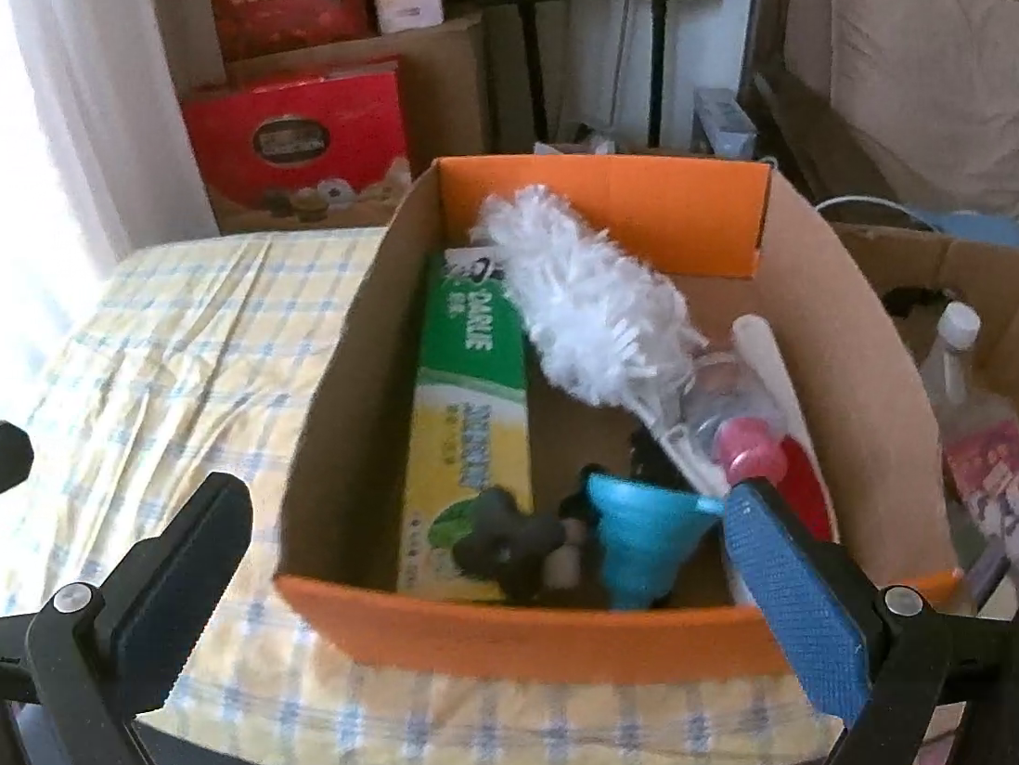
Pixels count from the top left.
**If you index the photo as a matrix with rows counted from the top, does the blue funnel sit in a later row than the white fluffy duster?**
yes

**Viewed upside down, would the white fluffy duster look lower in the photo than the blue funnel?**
yes

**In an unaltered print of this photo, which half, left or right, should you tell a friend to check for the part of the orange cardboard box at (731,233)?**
right

